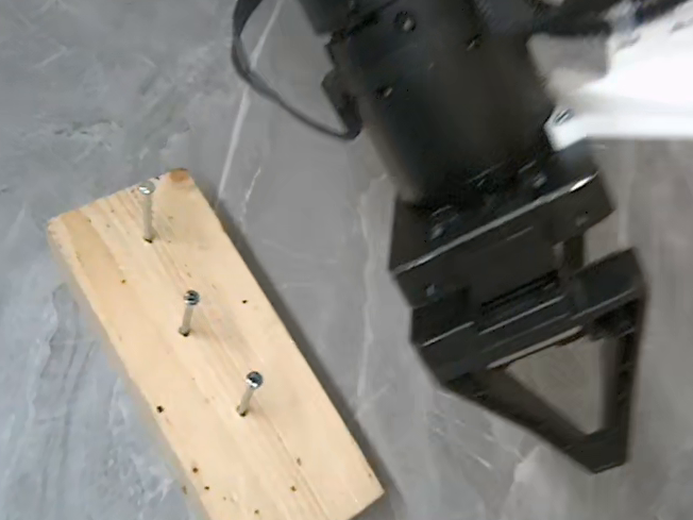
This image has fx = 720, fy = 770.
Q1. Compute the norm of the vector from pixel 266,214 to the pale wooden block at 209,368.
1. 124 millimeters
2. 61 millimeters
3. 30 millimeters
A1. 1.

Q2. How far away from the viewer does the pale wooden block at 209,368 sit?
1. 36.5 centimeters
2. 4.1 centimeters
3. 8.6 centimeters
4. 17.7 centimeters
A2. 1.

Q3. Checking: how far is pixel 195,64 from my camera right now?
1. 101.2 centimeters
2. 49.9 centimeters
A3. 2.

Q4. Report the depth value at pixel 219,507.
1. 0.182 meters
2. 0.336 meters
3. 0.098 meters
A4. 2.

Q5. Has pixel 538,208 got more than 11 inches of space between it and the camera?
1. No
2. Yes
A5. 1.

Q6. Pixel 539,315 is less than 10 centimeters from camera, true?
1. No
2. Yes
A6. 1.

